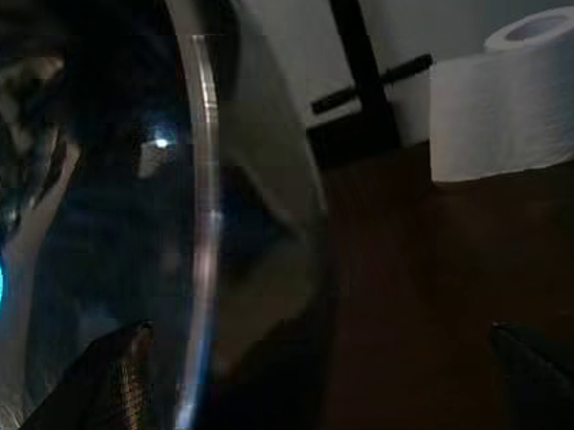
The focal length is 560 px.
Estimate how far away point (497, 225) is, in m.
0.351
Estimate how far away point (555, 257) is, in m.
0.302
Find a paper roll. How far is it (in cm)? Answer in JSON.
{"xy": [517, 105], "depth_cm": 36.9}
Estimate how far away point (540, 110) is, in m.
0.366
